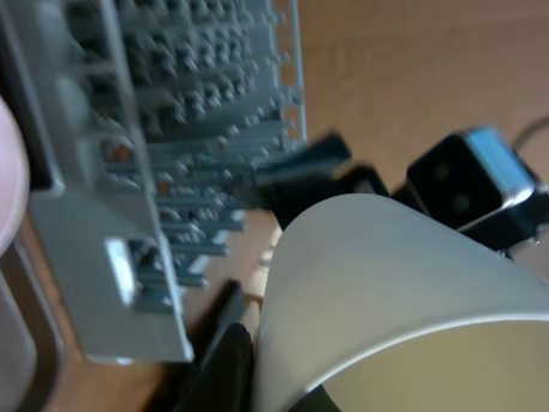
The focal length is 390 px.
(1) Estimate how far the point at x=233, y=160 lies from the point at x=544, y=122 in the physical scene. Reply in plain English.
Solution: The Euclidean distance from the point at x=544, y=122 to the point at x=233, y=160 measures 0.641m.
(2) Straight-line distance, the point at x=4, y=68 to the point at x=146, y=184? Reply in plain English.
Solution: The point at x=146, y=184 lies at a distance from the point at x=4, y=68 of about 0.114m.
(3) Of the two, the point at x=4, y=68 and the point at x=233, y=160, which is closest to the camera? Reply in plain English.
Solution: When the point at x=4, y=68 and the point at x=233, y=160 are compared by distance to the camera, the closer is the point at x=4, y=68.
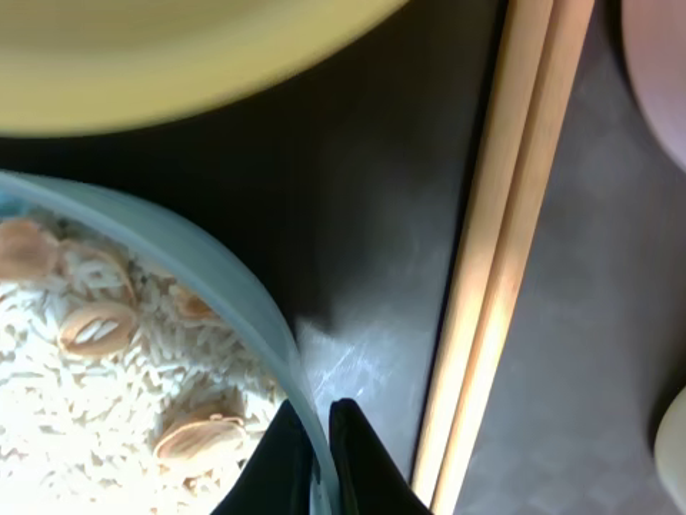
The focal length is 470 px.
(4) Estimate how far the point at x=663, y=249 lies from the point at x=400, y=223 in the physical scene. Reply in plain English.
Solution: The Euclidean distance from the point at x=400, y=223 to the point at x=663, y=249 measures 0.064m.
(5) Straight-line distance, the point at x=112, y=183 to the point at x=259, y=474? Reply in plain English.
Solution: The point at x=259, y=474 lies at a distance from the point at x=112, y=183 of about 0.067m.
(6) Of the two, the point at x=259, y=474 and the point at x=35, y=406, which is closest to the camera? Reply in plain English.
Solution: When the point at x=259, y=474 and the point at x=35, y=406 are compared by distance to the camera, the closer is the point at x=259, y=474.
